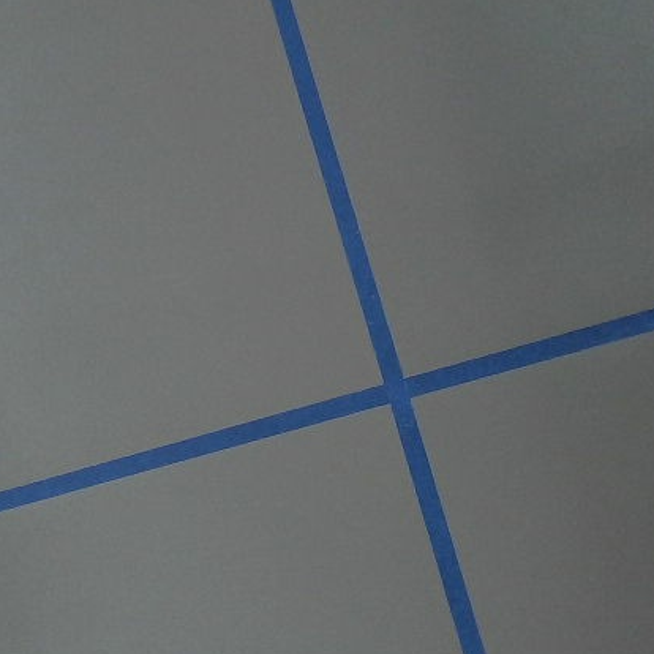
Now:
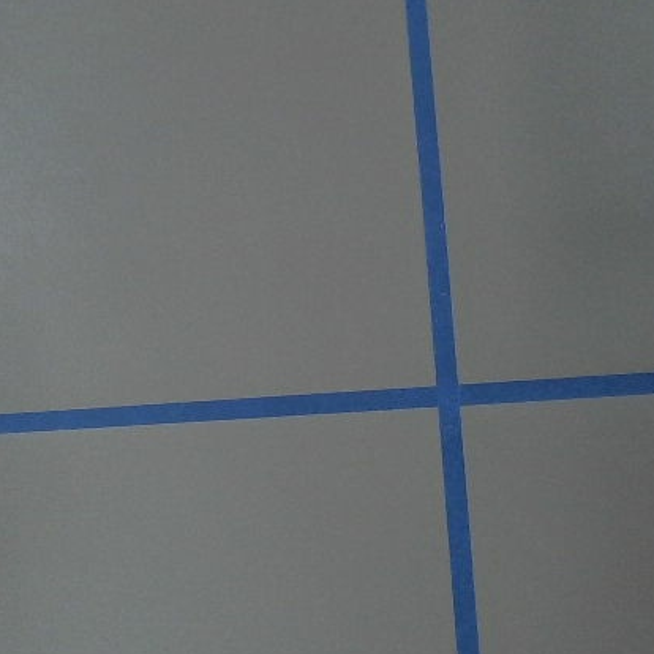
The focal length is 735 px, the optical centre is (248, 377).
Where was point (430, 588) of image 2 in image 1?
[419, 577]
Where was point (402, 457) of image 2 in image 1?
[366, 458]
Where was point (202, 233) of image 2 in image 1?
[136, 286]
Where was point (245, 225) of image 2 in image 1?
[174, 270]
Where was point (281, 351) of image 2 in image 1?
[233, 381]
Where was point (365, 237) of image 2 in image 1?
[288, 258]
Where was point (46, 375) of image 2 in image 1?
[17, 450]
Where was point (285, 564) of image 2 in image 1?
[277, 583]
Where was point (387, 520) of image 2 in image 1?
[365, 521]
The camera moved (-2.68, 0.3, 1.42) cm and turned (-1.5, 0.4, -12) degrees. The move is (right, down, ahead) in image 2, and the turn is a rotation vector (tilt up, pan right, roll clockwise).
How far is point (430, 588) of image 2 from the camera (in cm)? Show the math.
Same point in image 1: (419, 577)
Lens distortion: small
Without the rotation = (419, 577) rotated by (1.5, -0.4, 12) degrees = (370, 587)
Parallax in x = 370 - 430 = -60 px
Pixels from centre = 370 - 248 = 122 px
Depth = (focal length × move right - pixels from centre × move ahead) / parallax = (735 × (-2.68) - 122 × 1.42) / (-60) = (-1969.8 - 173.24) / (-60) = -2143.04 / (-60) = 35.7 cm
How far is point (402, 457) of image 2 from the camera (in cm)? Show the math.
Same point in image 1: (366, 458)
Lens distortion: small
Without the rotation = (366, 458) rotated by (1.5, -0.4, 12) degrees = (343, 461)
Parallax in x = 343 - 402 = -59 px
Pixels from centre = 343 - 248 = 95 px
Depth = (focal length × move right - pixels from centre × move ahead) / parallax = (735 × (-2.68) - 95 × 1.42) / (-59) = (-1969.8 - 134.9) / (-59) = -2104.7 / (-59) = 35.7 cm
